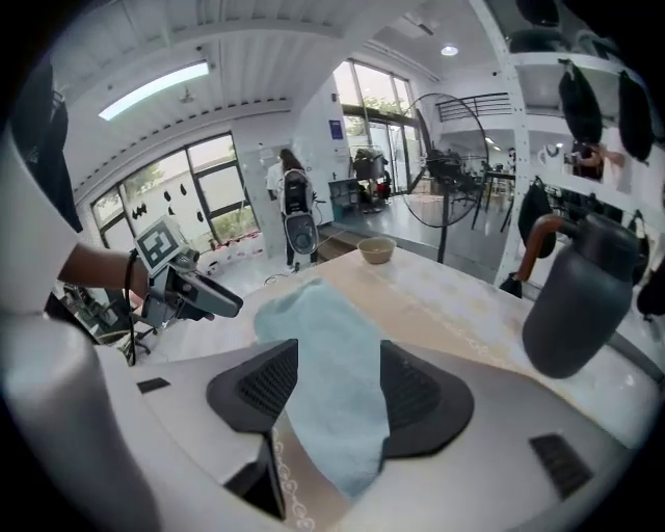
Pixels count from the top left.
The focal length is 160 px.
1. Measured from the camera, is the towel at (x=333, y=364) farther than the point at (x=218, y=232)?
nope
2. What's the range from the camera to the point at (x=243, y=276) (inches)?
90.3 inches
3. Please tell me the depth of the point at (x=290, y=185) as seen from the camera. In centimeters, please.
147.5 centimeters
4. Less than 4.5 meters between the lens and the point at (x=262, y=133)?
yep
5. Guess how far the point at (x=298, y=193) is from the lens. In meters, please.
1.560 meters
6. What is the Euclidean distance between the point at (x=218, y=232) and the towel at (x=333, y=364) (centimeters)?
351.5 centimeters
